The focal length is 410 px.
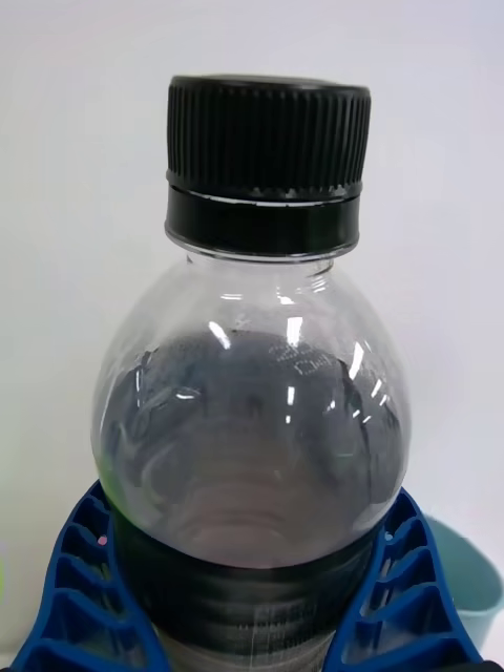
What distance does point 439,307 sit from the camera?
48.3 cm

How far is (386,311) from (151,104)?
32.1 centimetres

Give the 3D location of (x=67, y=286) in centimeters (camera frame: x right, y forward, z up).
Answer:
(-16.8, 37.8, 4.8)

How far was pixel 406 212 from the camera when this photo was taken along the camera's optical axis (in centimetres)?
45.1

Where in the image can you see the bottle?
(253, 399)

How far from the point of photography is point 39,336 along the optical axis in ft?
1.23

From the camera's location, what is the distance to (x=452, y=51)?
41.0 cm

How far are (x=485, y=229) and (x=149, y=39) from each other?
1.315 feet

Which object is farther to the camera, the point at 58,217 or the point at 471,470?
the point at 471,470

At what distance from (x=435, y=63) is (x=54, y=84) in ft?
1.20

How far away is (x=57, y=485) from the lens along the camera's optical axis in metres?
0.41

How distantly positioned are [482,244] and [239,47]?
33.5 cm

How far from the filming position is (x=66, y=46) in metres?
0.35

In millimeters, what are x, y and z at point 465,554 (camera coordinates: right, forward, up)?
(221, 420, -223)

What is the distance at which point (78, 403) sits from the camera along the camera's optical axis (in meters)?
0.40

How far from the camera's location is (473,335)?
1.653ft

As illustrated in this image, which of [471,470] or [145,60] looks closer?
[145,60]

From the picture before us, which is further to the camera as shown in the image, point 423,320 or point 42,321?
point 423,320
